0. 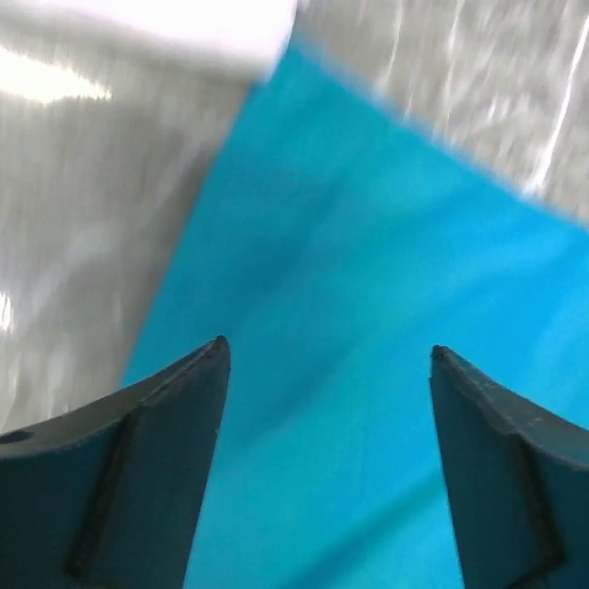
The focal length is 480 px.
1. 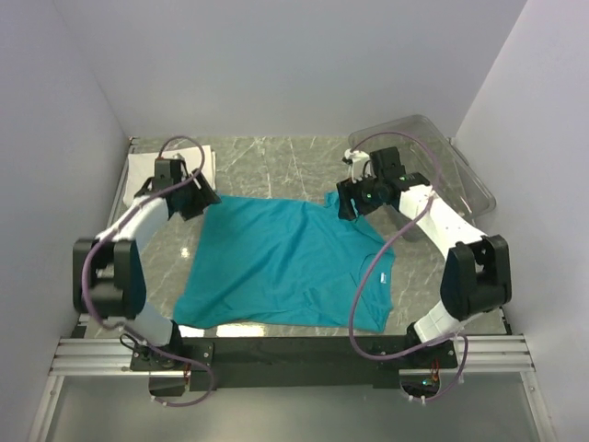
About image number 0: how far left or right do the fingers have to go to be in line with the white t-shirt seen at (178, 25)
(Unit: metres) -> About 0.054 m left, I think.
